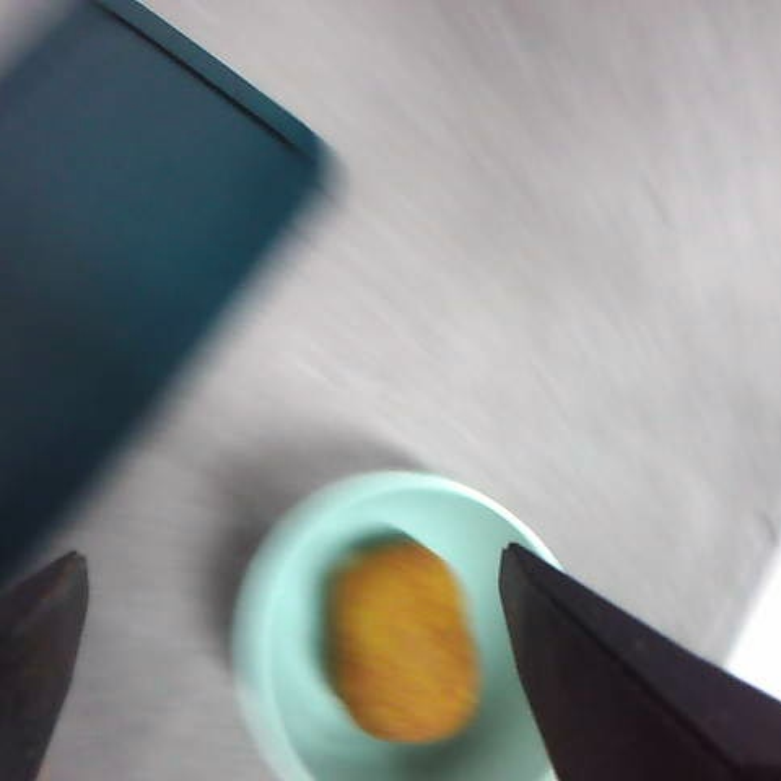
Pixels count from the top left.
> how far to the bowl at (305, 731) from gripper tips in each direction
0.002 meters to the right, 0.166 meters down, 0.130 meters forward
